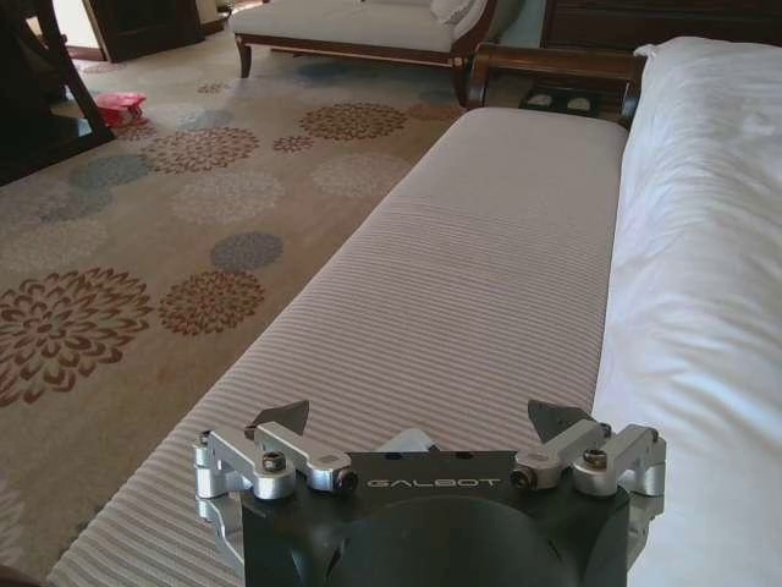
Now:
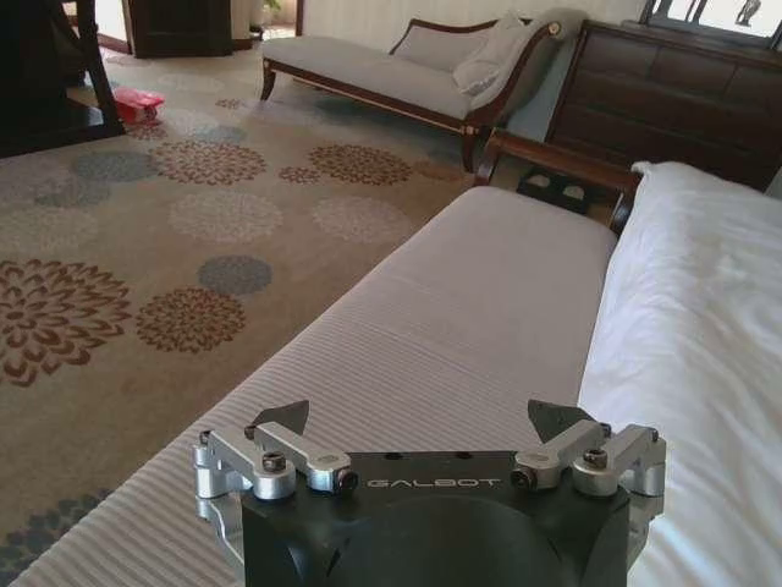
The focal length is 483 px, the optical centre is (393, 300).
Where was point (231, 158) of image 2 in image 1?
[223, 141]
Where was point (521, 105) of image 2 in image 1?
[507, 25]
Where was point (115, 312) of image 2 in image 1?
[137, 308]
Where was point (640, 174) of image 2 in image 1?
[644, 57]
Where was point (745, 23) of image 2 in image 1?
out of view
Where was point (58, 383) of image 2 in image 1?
[96, 383]
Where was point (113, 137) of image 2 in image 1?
[104, 144]
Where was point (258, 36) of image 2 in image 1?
[227, 15]
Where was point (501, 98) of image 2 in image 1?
[485, 19]
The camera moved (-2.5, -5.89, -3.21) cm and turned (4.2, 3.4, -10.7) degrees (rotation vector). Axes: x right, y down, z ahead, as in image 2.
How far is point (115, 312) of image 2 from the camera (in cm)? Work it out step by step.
Match in image 1: (137, 308)
Lens distortion: small
Without the rotation = (137, 308) rotated by (-4.2, -3.4, 10.7) degrees = (99, 292)
Shift in y = 292 - 312 = -20 px
Pixels from centre = 292 - 300 = -8 px
Depth = (focal length * move down - pixels from centre * move ahead) / shift = (483 * (-5.89) - (-8) * (-3.21)) / (-20) = (-2844.87 - 25.68) / (-20) = -2870.55 / (-20) = 143.5 cm
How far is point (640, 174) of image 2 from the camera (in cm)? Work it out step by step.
Match in image 1: (644, 57)
Lens distortion: small
Without the rotation = (644, 57) rotated by (-4.2, -3.4, 10.7) degrees = (637, 151)
Shift in y = 151 - 174 = -23 px
Pixels from centre = 151 - 300 = -149 px
Depth = (focal length * move down - pixels from centre * move ahead) / shift = (483 * (-5.89) - (-149) * (-3.21)) / (-23) = (-2844.87 - 478.29) / (-23) = -3323.16 / (-23) = 144.5 cm
